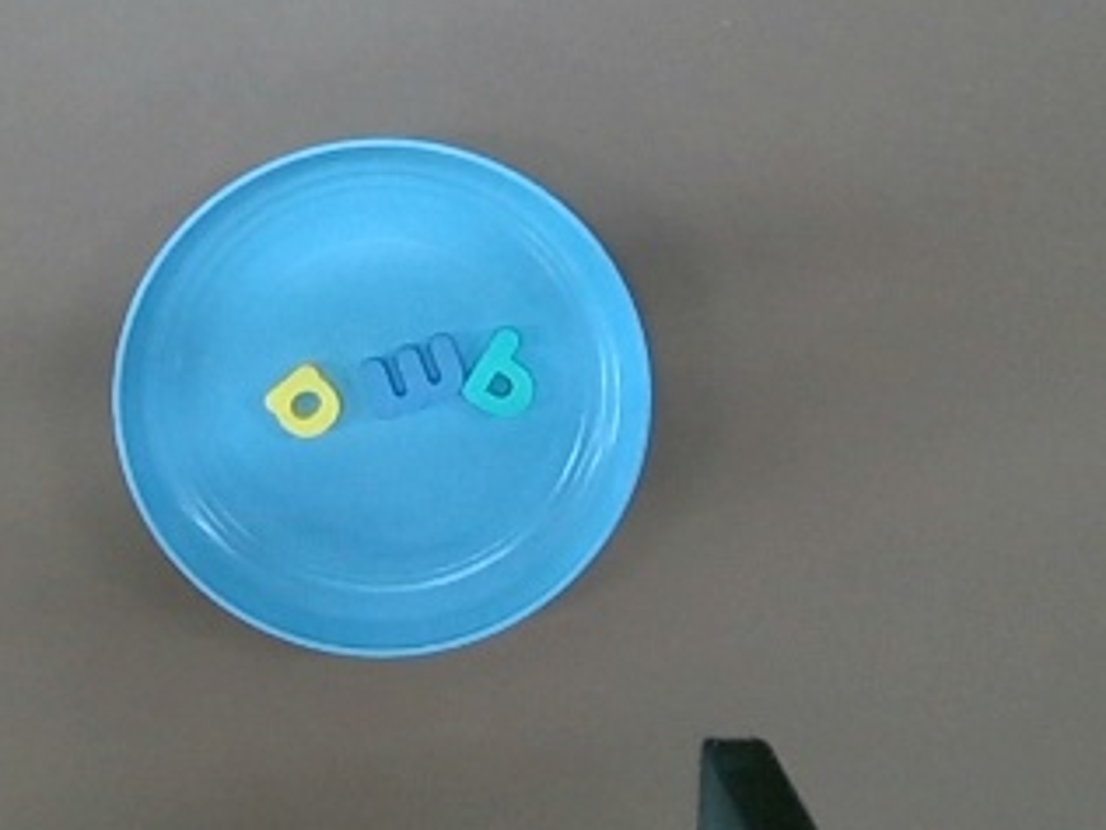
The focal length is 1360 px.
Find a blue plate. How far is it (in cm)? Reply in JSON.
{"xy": [383, 365], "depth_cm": 51.7}
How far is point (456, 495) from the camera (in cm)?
52.6
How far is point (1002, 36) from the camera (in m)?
0.510
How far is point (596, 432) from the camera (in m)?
0.517
